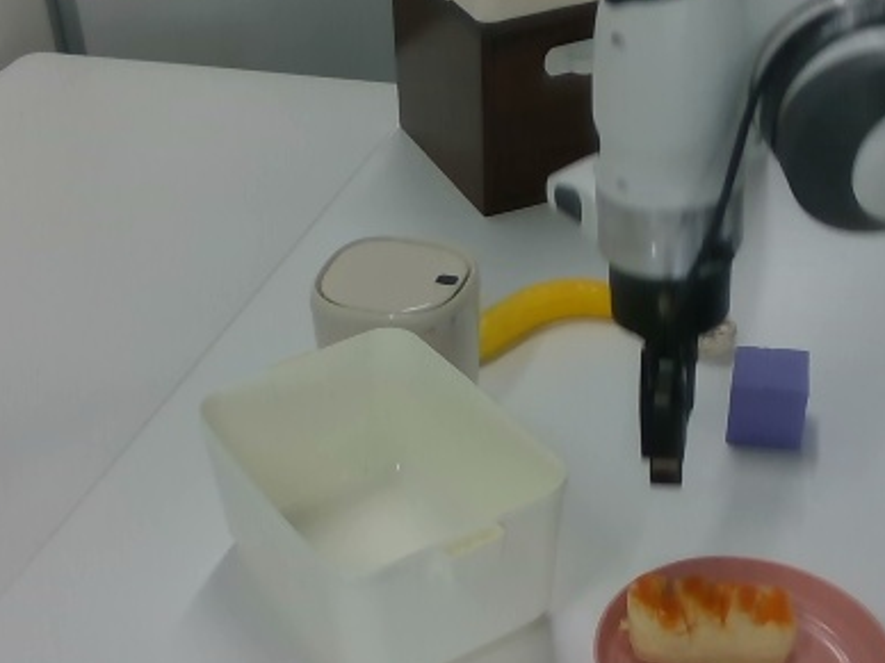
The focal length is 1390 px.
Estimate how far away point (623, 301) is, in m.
0.86
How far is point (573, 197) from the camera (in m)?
0.86
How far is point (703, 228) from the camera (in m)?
0.80
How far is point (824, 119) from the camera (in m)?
0.69
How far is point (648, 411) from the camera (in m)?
0.86
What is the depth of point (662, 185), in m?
0.78
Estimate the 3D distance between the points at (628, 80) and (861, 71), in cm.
12.1
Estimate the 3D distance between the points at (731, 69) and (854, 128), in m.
0.09
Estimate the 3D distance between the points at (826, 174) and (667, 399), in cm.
19.8
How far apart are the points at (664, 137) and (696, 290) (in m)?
0.11
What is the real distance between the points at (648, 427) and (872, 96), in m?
0.26
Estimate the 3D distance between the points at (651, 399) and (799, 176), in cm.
19.0
